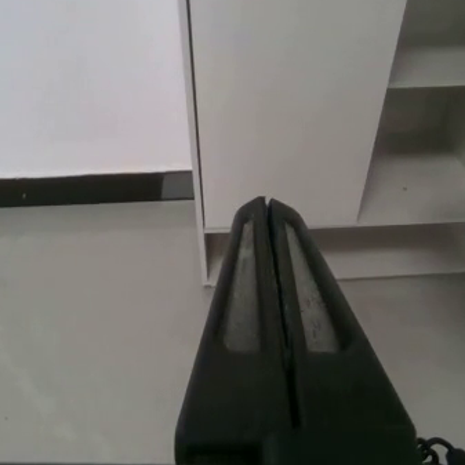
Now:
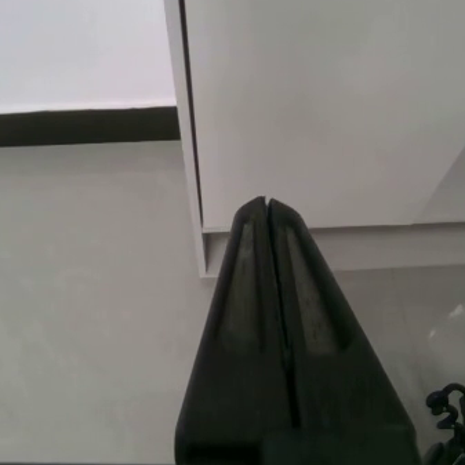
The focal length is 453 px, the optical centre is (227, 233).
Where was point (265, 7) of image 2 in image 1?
[237, 63]
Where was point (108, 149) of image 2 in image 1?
[133, 205]
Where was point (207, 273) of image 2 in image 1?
[208, 280]
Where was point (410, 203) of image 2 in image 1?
[350, 206]
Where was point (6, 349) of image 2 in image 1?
[49, 336]
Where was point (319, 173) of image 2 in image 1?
[282, 179]
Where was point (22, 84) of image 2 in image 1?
[76, 153]
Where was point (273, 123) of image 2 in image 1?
[248, 139]
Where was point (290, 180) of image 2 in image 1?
[263, 185]
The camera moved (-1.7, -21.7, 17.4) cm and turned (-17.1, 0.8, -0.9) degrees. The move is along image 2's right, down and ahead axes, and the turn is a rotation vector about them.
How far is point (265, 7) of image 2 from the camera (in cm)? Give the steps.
Match in image 1: (237, 63)
Lens distortion: small
With the camera's turn undone = (237, 63) rotated by (17.1, -0.8, 0.9) degrees = (236, -116)
Parallax in y = -116 − 7 = -123 px
Pixels from centre = -116 − 233 = -349 px
Depth = (focal length × move down − pixels from centre × move ahead) / parallax = (453 × (-21.7) − (-349) × 17.4) / (-123) = (-9830.1 − (-6072.6)) / (-123) = -3757.5 / (-123) = 30.5 cm
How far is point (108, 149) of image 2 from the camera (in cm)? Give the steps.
Match in image 1: (133, 205)
Lens distortion: small
With the camera's turn undone = (133, 205) rotated by (17.1, -0.8, 0.9) degrees = (121, 60)
Parallax in y = 60 − 149 = -89 px
Pixels from centre = 60 − 233 = -173 px
Depth = (focal length × move down − pixels from centre × move ahead) / parallax = (453 × (-21.7) − (-173) × 17.4) / (-89) = (-9830.1 − (-3010.2)) / (-89) = -6819.9 / (-89) = 76.6 cm
